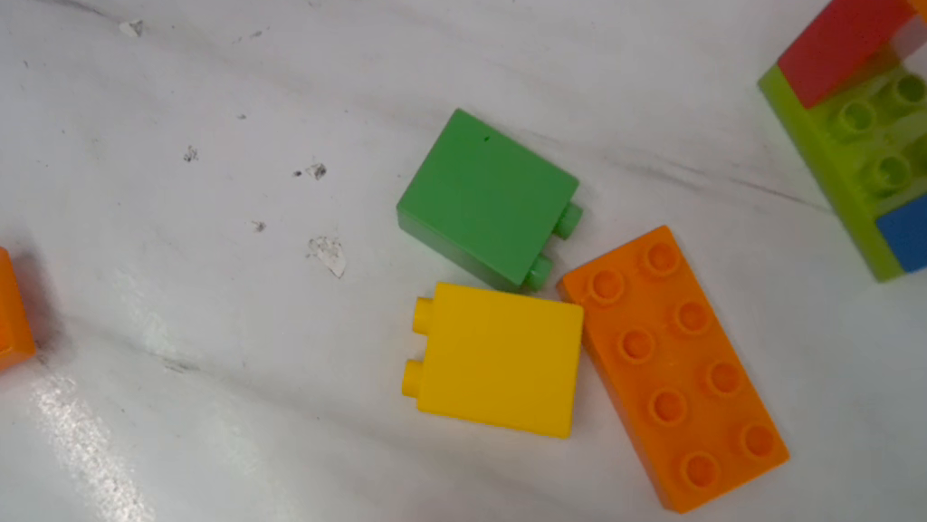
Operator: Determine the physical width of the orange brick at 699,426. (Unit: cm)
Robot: Something like 3.3 cm.
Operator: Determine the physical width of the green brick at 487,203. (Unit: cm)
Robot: Something like 3.8 cm.
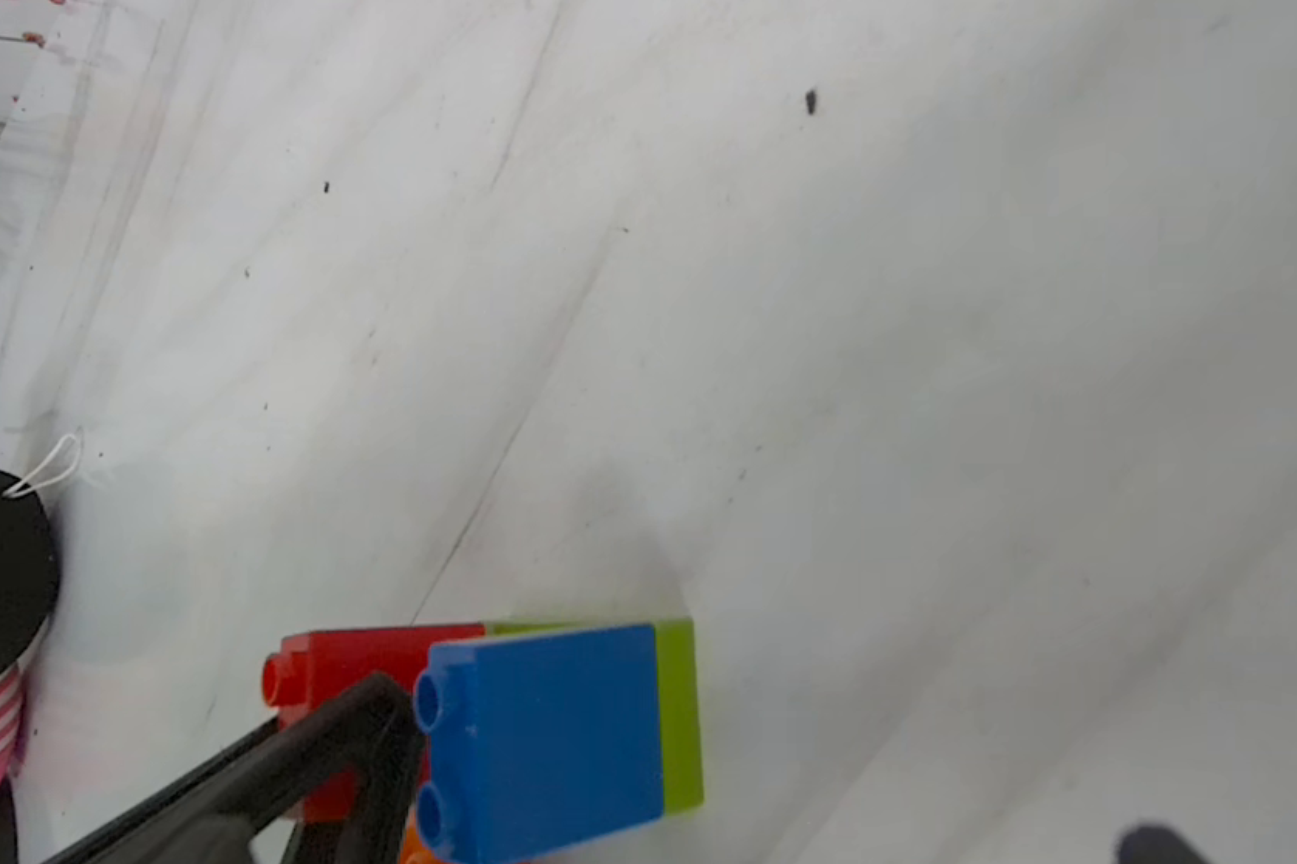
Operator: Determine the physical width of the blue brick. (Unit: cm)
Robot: Something like 3.9 cm.
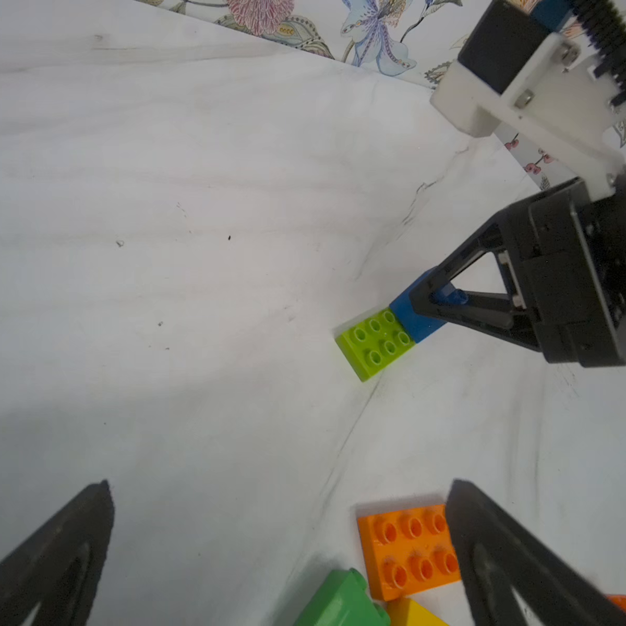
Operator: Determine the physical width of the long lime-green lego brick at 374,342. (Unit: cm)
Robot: Something like 3.0 cm.
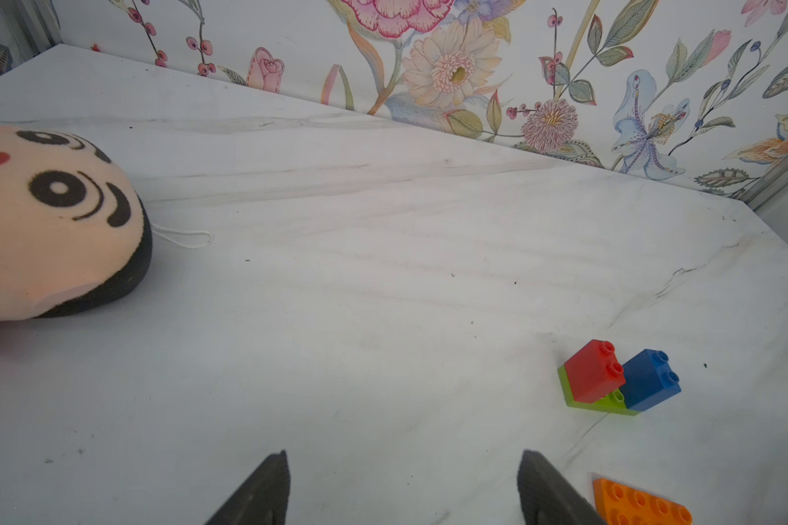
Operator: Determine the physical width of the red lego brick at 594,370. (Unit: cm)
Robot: Something like 4.1 cm.
